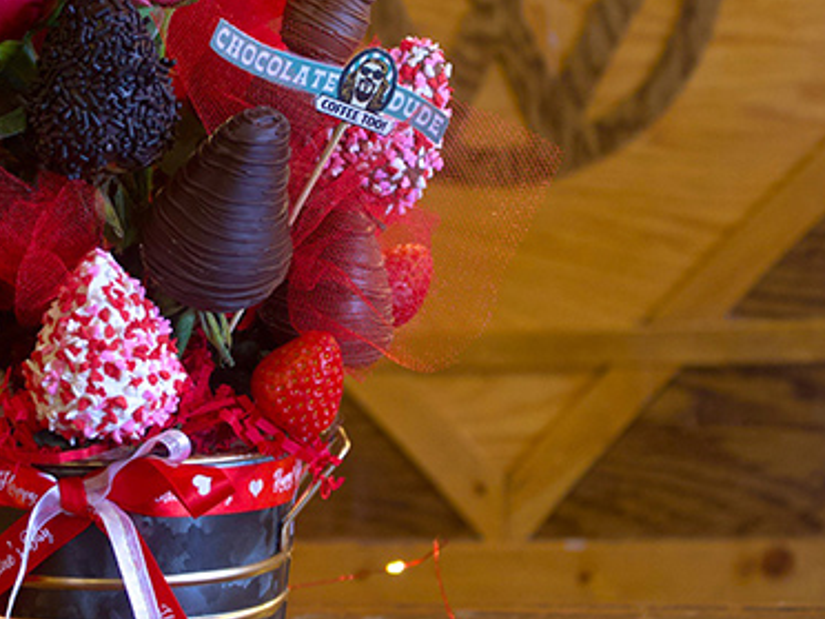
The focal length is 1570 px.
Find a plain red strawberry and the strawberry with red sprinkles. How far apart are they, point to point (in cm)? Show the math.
Plain red strawberry: pixel (300, 384), depth ≈ 42.3 cm
Strawberry with red sprinkles: pixel (103, 358), depth ≈ 40.1 cm
Gap in the image plane ≈ 5.2 cm
Depth gap = 42.3 − 40.1 = 2.2 cm
Distance = √(gap in the image plane² + depth gap²) = √(5.2² + 2.2²) = 5.6 cm
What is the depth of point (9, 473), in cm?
42.9
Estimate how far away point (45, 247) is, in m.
0.43
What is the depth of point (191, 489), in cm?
42.4
